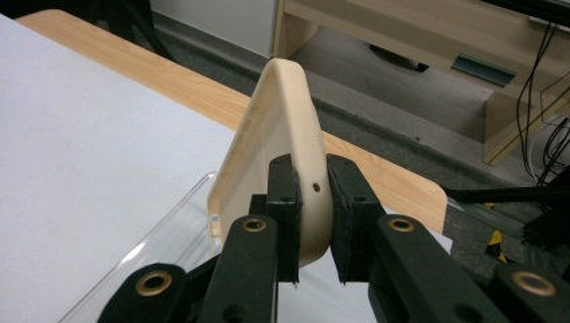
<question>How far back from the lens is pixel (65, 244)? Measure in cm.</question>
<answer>27.2 centimetres</answer>
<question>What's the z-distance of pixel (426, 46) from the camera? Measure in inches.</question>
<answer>46.0 inches</answer>
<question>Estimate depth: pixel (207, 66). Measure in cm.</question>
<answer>159.2 centimetres</answer>
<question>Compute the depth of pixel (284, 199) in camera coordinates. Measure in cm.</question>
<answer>7.7 centimetres</answer>
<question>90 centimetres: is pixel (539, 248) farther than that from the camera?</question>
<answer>yes</answer>
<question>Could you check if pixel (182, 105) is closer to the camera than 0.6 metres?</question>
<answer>yes</answer>
